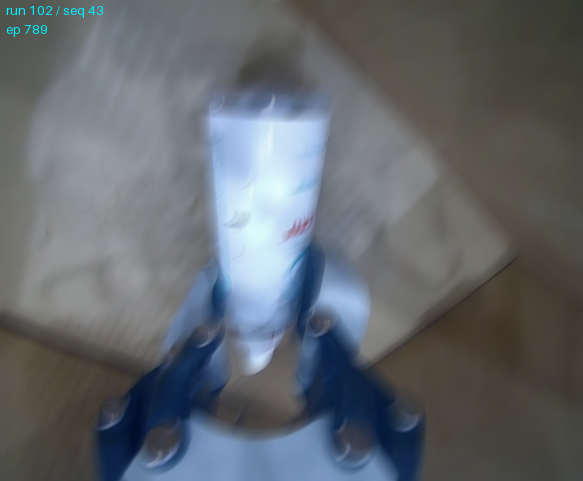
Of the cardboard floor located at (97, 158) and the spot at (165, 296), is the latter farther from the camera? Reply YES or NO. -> YES
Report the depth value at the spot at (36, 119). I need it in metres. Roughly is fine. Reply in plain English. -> 0.10 m from the camera.
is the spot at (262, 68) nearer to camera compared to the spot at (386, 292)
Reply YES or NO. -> YES
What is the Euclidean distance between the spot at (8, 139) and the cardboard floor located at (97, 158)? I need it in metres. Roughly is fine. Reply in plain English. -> ~0.04 m
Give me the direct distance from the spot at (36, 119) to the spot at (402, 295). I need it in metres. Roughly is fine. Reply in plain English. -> Close to 0.21 m.
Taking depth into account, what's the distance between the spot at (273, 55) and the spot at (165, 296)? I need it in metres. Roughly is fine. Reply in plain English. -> Approximately 0.14 m.
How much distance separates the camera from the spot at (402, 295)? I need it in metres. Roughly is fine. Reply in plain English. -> Around 0.16 m.
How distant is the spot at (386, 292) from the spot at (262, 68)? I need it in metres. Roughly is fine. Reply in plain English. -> 0.14 m or so.
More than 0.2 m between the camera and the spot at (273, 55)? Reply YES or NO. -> NO
